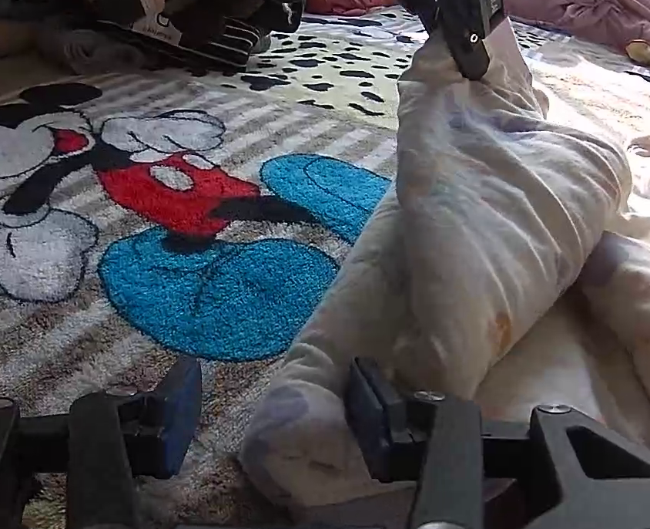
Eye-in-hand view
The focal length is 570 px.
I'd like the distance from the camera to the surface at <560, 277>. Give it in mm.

about 170 mm

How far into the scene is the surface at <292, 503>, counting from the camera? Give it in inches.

about 5.4 in

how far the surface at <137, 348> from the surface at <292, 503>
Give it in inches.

about 3.2 in

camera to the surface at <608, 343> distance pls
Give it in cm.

about 18.5 cm

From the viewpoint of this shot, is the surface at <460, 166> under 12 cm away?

no

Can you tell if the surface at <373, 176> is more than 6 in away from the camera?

yes

